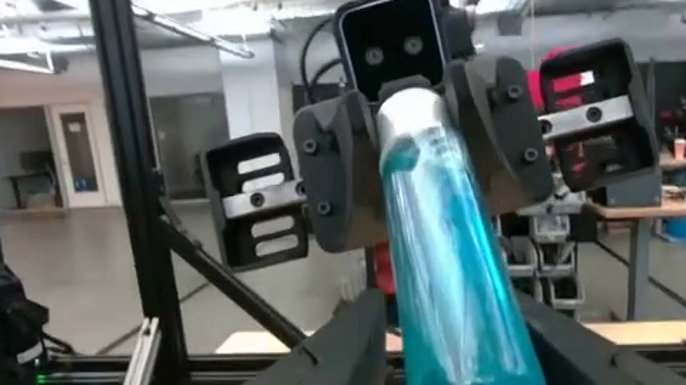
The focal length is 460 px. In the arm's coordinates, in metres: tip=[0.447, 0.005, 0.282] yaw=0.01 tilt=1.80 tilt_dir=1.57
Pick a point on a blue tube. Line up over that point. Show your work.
Blue tube: pixel (474, 375)
Where the gripper would land: (441, 305)
Offset right in the image ≈ 0.002 m
Offset up in the image ≈ -0.037 m
Image right, in the arm's axes = (cos(yaw), sin(yaw)) = (cos(0.01), sin(0.01)) = (1.000, 0.010)
Image up, in the arm's axes = (-sin(yaw), cos(yaw)) = (-0.010, 1.000)
Move = offset right * image right + offset up * image up = 0.002 * (1.000, 0.010) + (-0.037) * (-0.010, 1.000) = (0.002, -0.037) m
Goal = tip + move = (0.447, 0.005) + (0.002, -0.037) = (0.449, -0.032) m
Distance to move = sqrt(0.002^2 + (-0.037)^2) = 0.037 m
Already lined up (within 0.02 m)? 0.037 >= 0.02, so no
